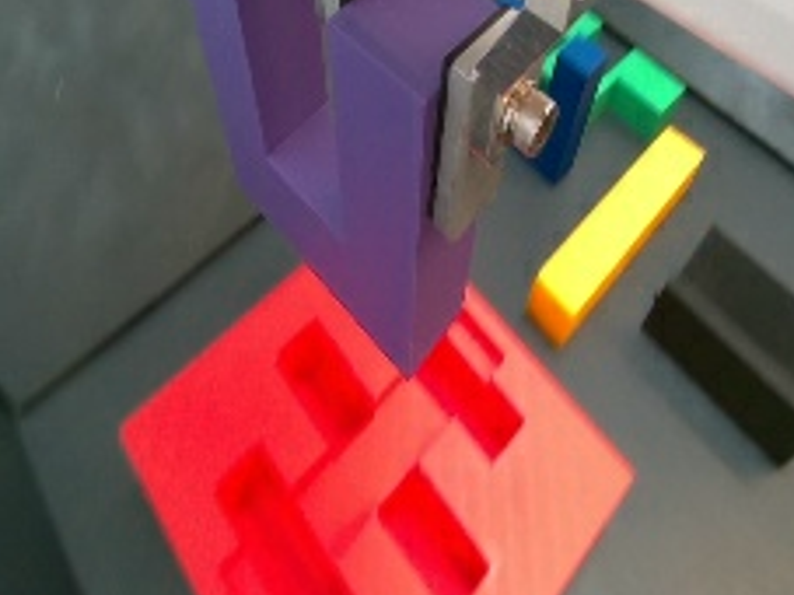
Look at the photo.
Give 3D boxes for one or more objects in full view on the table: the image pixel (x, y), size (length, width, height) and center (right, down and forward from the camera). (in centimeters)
1. yellow rectangular block: [585, 267], [20.2, 4.3, 3.7], [19.0, -4.8, 47.3] cm

